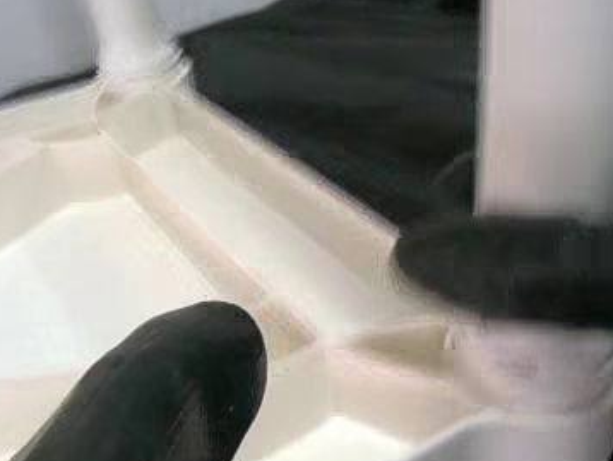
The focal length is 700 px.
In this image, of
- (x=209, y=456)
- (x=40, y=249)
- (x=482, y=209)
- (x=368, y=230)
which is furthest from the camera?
(x=40, y=249)

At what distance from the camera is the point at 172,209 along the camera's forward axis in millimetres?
319

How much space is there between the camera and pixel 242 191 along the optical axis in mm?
322

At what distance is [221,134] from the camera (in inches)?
13.52

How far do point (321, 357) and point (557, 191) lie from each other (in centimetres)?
8.8

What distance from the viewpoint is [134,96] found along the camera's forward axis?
38.1 centimetres

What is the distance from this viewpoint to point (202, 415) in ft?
0.26

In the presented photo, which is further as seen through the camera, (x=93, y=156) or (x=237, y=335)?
(x=93, y=156)

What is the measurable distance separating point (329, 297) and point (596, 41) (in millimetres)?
133

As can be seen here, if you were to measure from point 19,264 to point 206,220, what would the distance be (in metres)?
0.08

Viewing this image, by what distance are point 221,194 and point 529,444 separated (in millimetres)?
185

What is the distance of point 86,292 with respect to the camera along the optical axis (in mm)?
286

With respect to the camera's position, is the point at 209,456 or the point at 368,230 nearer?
the point at 209,456

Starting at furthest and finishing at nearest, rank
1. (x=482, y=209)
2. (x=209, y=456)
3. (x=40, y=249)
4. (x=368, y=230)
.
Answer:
(x=40, y=249) → (x=368, y=230) → (x=482, y=209) → (x=209, y=456)

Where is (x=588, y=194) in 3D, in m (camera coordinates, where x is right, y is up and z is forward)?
(0.064, 0.008, 0.152)

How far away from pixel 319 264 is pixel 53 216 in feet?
0.48

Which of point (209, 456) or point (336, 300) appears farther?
point (336, 300)

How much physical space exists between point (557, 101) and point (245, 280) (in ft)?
0.48

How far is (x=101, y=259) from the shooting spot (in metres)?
0.31

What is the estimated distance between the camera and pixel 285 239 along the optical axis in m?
0.28

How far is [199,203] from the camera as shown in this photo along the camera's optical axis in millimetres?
316

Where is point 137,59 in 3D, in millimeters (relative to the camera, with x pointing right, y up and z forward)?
(-86, 88, 386)

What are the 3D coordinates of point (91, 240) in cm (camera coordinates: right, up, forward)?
(-9.3, -0.6, 32.4)
